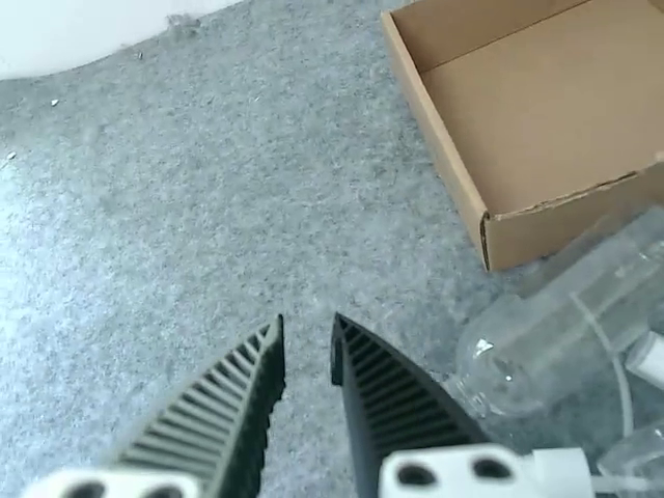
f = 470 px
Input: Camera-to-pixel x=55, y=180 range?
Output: 0.358 m
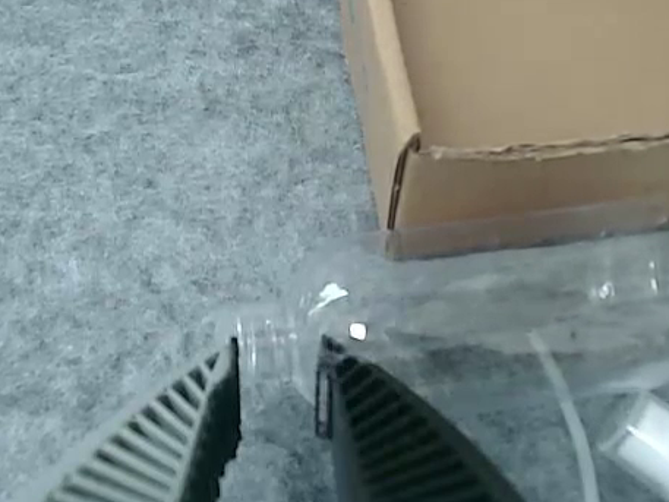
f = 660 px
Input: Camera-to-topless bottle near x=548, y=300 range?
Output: 0.151 m
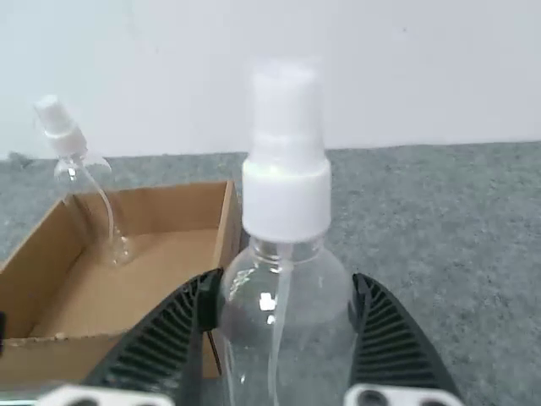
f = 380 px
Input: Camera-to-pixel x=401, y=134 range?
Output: 0.443 m
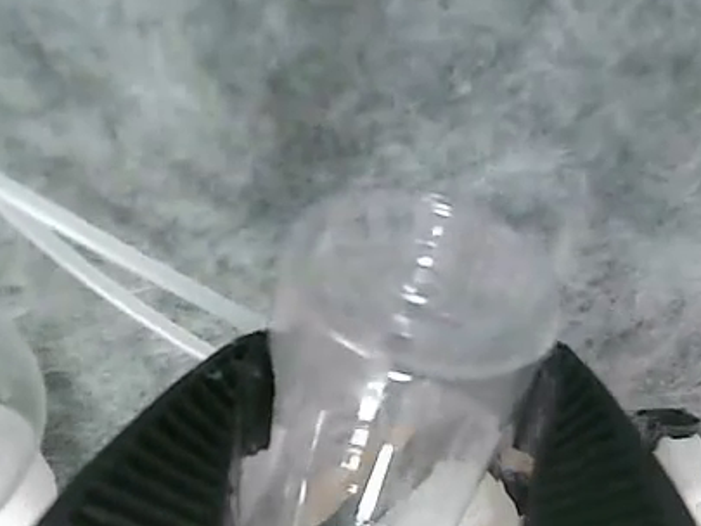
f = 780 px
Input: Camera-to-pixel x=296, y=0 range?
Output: 0.105 m
